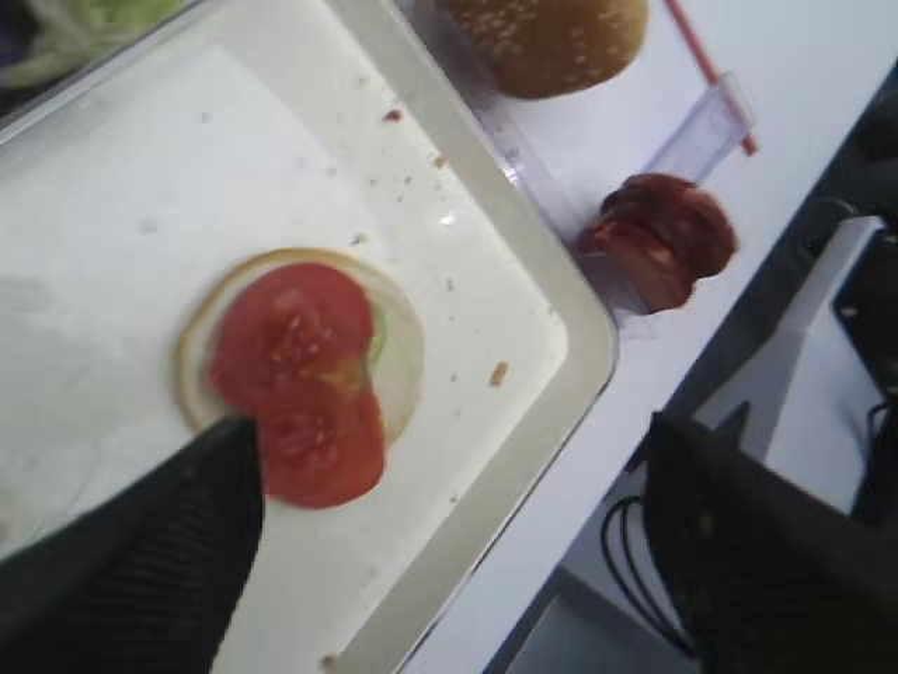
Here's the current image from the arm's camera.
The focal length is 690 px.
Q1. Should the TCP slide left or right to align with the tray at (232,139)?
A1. left

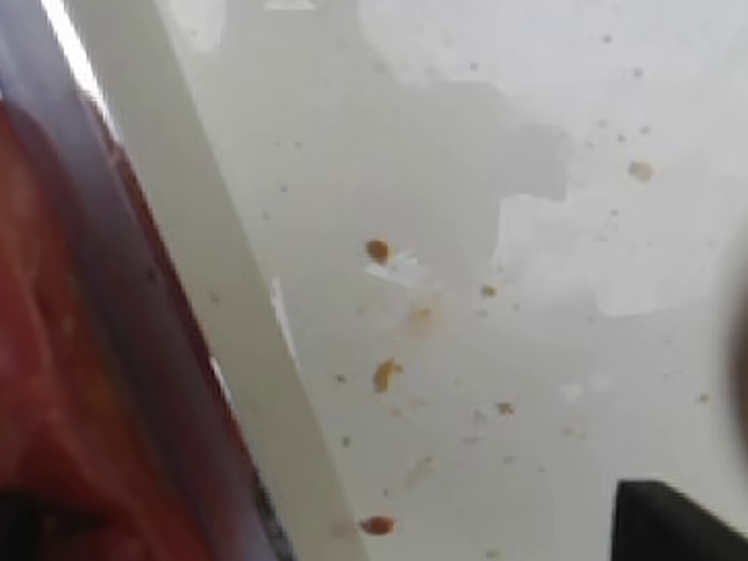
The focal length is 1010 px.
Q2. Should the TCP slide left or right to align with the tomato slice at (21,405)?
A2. left

